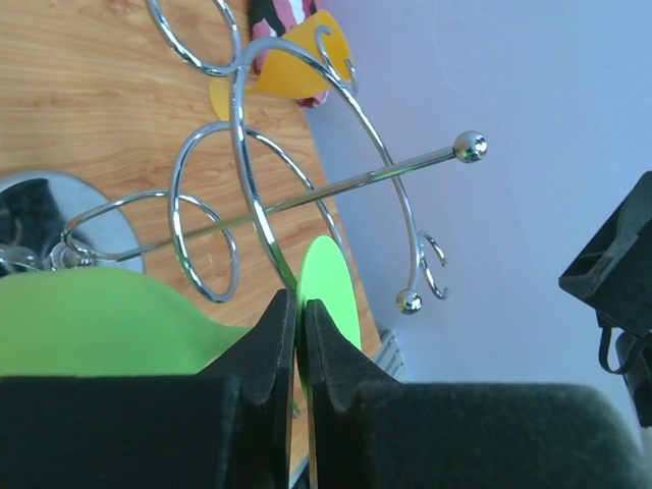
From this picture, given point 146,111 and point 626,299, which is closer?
point 626,299

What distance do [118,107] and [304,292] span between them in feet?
1.20

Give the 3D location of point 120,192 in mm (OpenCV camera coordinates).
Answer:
(-188, -48, 391)

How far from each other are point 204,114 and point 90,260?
0.27 m

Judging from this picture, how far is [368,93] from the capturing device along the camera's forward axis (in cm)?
79.3

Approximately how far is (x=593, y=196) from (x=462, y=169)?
0.20 metres

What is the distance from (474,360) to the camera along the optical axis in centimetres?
82.7

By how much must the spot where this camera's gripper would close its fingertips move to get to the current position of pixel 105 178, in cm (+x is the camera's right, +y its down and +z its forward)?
(-18.8, -7.9, 23.3)

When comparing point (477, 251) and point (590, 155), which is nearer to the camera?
point (590, 155)

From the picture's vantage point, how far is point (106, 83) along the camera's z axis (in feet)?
1.34

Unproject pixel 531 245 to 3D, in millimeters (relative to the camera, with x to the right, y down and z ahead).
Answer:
(338, 1, 743)

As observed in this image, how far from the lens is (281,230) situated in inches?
24.23

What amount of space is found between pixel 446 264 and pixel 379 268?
0.417ft

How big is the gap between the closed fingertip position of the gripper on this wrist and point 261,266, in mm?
411

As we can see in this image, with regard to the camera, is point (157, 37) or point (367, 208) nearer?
point (157, 37)

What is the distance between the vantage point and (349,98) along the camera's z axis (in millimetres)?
270

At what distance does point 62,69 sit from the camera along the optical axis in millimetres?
368

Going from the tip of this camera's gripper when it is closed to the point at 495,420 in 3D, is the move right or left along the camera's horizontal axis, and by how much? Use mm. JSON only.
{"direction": "right", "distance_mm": 22}

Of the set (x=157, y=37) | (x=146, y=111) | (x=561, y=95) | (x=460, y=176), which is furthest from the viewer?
(x=460, y=176)

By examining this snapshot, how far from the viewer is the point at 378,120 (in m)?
0.80

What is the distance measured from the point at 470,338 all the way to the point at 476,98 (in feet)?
1.38

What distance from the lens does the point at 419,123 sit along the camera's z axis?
77.1cm

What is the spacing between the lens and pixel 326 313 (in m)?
0.12

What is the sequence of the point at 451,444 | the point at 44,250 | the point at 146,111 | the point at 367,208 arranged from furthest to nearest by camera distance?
the point at 367,208, the point at 146,111, the point at 44,250, the point at 451,444

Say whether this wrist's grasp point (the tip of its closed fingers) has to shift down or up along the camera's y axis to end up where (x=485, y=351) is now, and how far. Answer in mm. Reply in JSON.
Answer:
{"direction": "down", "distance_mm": 176}

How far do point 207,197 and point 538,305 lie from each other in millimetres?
581

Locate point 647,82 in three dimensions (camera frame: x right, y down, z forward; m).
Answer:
(0.447, -0.226, 0.634)
